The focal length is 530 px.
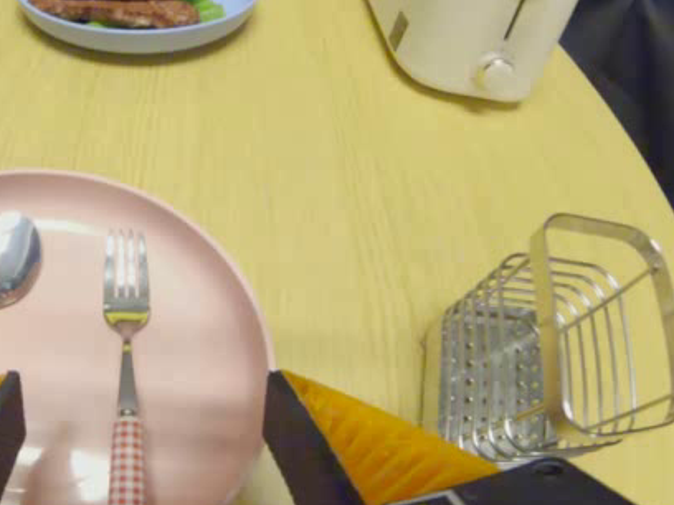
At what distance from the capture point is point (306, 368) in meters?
0.25

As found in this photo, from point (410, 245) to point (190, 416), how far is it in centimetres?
16.4

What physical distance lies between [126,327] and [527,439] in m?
0.21

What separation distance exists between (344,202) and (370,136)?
6.9 centimetres

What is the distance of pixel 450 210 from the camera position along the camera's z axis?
334mm

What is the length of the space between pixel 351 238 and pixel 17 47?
0.27m

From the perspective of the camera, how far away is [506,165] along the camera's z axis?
37.8 cm

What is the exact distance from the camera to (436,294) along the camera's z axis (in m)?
0.30

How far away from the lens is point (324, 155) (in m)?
0.33

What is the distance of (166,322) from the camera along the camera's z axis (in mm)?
227

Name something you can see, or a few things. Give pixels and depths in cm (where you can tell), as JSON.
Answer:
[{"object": "wire cutlery holder", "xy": [560, 342]}, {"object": "fork", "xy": [126, 410], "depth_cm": 19.6}]

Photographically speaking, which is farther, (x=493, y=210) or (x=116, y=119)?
(x=493, y=210)

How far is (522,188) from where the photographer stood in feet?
1.21

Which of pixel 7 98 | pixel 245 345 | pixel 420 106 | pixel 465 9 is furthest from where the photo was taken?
pixel 420 106

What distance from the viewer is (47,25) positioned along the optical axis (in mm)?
287

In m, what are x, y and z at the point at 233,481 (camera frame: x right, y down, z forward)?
(-0.031, 0.102, 0.186)

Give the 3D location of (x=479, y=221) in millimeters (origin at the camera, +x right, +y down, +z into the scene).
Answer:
(94, -18, 337)

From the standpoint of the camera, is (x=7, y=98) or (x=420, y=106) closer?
(x=7, y=98)
